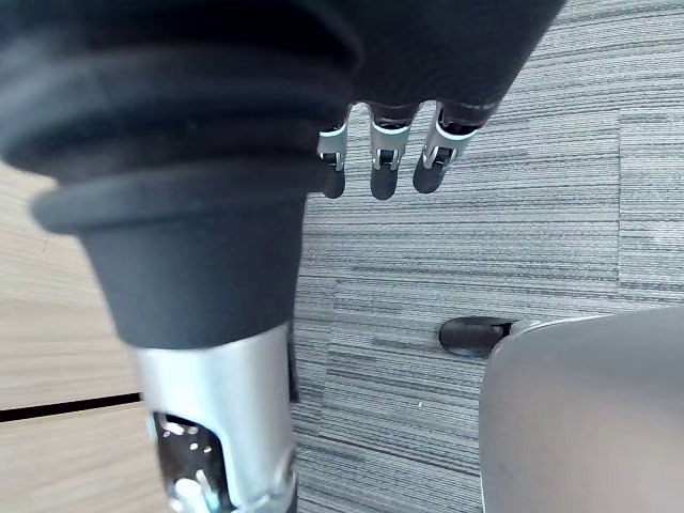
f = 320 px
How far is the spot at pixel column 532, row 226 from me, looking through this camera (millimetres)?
554

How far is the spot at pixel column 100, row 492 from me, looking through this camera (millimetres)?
350

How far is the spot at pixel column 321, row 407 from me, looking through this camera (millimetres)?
635

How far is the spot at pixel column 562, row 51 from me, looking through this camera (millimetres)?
588

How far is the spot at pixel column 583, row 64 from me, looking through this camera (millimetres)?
573

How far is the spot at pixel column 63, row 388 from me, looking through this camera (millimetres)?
311

